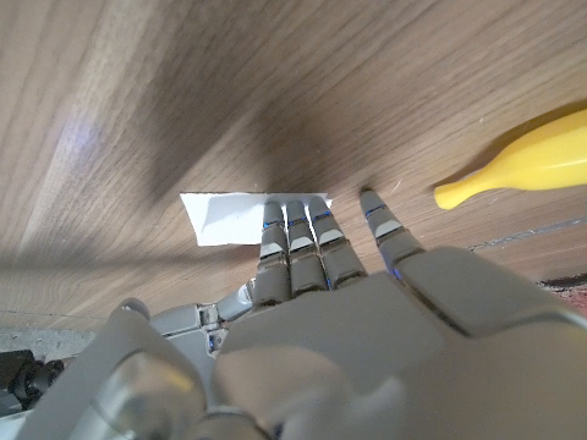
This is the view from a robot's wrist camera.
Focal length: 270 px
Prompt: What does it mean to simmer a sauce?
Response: Cook it gently just below boiling

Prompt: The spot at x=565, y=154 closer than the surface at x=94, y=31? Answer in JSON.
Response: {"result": false}

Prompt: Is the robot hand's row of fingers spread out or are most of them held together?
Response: Most are held together

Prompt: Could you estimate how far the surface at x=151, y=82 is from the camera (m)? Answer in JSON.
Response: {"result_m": 0.093}

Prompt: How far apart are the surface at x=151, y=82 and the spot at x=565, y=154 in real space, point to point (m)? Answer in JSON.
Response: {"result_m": 0.162}

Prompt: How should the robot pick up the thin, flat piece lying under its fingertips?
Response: Slide it to the table edge, then pinch it gently

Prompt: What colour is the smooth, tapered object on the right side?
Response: Yellow

